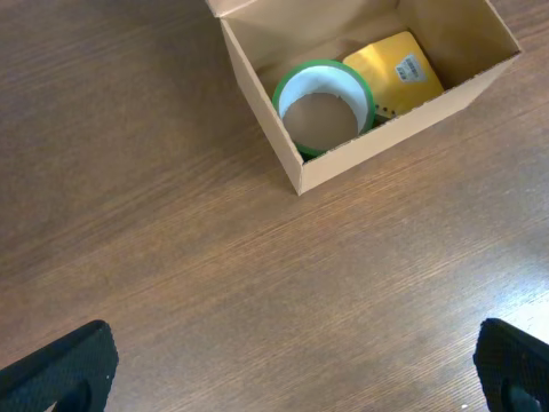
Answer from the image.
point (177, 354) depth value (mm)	343
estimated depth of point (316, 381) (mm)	332
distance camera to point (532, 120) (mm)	358
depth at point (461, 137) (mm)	360
